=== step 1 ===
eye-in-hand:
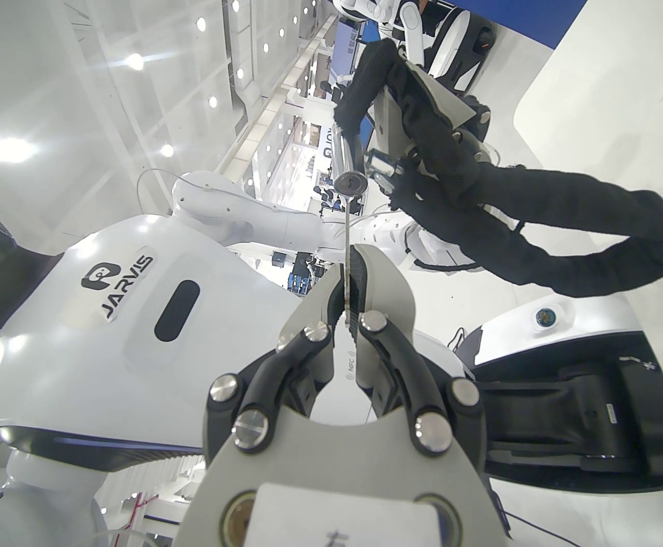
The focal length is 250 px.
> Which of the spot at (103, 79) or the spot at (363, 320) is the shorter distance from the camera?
It's the spot at (363, 320).
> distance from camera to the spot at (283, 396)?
7.1 centimeters, roughly.
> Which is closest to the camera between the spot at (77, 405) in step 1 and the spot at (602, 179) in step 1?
Closer: the spot at (77, 405) in step 1
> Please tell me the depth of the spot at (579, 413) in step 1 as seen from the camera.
Estimated at 51.1 centimeters.
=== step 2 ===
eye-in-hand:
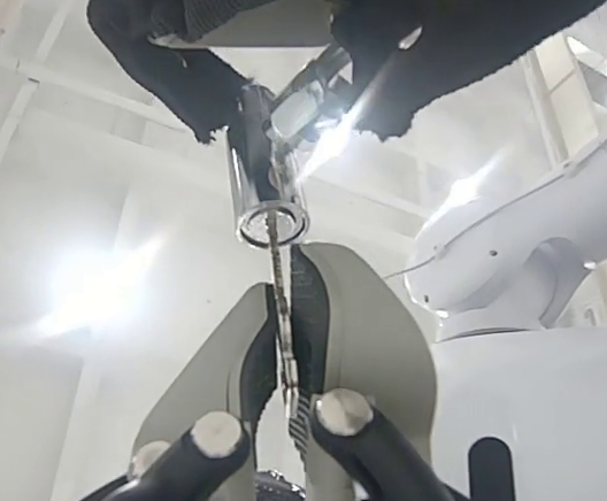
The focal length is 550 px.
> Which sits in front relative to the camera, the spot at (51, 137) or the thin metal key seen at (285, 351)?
The thin metal key seen at (285, 351) is closer to the camera.
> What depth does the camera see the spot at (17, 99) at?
Depth: 378.4 centimeters.
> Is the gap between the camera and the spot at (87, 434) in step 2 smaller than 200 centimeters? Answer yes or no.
no
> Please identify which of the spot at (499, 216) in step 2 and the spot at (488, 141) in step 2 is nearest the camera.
The spot at (499, 216) in step 2 sits closer.
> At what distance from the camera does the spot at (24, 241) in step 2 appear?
Close to 352.2 centimeters.
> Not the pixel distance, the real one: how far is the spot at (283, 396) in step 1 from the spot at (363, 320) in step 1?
Straight line: 3.5 centimeters.
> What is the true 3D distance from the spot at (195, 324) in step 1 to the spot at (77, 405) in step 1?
That's roughly 11.9 centimeters.
